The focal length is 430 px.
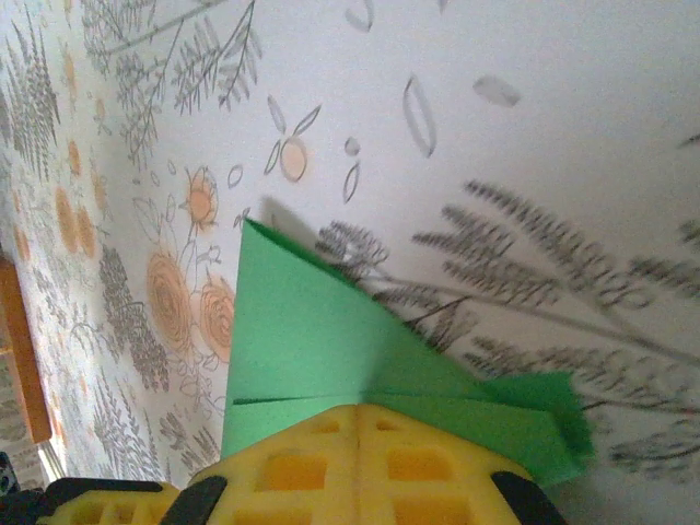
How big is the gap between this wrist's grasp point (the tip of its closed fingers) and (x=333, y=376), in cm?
1.2

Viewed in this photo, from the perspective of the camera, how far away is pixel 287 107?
9.4 cm

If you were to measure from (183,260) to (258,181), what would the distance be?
57mm

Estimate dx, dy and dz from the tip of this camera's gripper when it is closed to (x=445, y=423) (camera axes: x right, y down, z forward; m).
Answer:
(0.016, -0.006, -0.016)

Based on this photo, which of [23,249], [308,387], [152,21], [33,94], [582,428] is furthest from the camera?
[23,249]

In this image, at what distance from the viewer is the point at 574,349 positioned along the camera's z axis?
2.36 inches

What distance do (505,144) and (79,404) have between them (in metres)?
0.396

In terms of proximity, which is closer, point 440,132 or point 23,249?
point 440,132

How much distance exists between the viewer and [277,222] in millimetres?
105

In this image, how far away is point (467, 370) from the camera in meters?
0.073

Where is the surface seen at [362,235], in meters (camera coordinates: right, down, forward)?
(0.002, -0.005, 0.085)

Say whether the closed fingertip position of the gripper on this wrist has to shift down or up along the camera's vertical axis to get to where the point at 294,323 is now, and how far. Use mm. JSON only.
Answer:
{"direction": "up", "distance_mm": 21}

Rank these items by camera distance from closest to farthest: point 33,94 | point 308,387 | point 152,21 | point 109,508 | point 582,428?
point 582,428
point 308,387
point 152,21
point 109,508
point 33,94

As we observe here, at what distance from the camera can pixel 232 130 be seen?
111mm

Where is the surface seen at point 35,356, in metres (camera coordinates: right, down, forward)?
(-0.365, 0.108, 0.485)

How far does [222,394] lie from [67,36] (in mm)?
178

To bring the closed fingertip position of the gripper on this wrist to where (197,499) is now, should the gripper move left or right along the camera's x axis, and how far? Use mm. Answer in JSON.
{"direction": "left", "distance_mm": 22}

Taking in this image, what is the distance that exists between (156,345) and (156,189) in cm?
7.0

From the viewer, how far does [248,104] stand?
0.104 meters

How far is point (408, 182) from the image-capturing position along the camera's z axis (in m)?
0.075

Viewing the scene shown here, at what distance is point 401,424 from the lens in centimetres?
7.9

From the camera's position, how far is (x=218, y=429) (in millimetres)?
153

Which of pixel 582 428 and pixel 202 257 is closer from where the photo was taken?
pixel 582 428

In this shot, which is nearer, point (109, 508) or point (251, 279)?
point (251, 279)

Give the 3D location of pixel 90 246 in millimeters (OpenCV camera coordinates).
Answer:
(-144, -8, 232)

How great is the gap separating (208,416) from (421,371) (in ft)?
0.360

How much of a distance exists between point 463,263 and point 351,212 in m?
0.026
